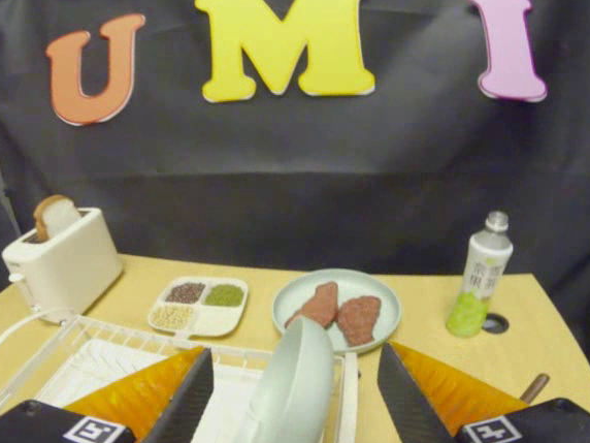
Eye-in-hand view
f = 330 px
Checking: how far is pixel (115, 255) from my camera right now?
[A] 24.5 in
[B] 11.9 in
[A]
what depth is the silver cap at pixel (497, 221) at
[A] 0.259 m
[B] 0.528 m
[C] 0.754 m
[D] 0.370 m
[D]
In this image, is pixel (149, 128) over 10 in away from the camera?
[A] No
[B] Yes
[B]
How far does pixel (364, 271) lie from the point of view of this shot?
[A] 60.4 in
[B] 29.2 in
[B]
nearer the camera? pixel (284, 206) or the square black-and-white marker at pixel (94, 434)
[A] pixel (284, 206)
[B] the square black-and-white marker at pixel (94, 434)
[B]
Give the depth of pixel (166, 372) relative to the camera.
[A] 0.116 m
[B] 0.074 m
[A]
